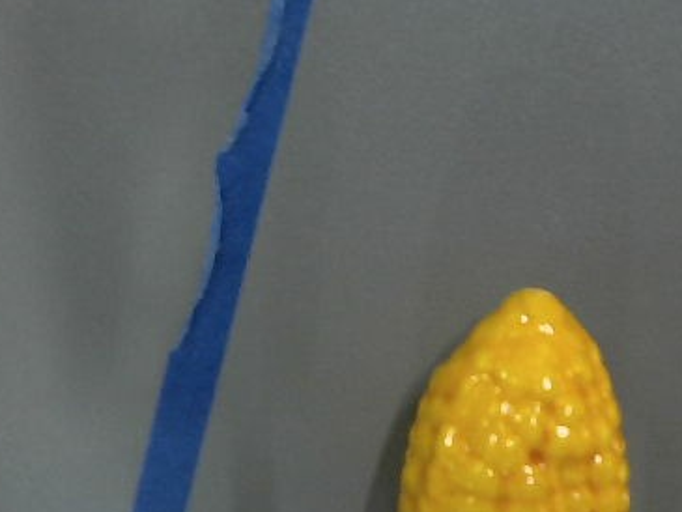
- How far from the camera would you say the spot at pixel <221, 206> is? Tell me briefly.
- Approximately 16.1 centimeters.
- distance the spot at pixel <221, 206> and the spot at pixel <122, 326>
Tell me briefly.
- Straight line: 3.0 centimeters.
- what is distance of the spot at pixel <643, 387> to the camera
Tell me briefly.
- Somewhere near 16.5 centimeters.
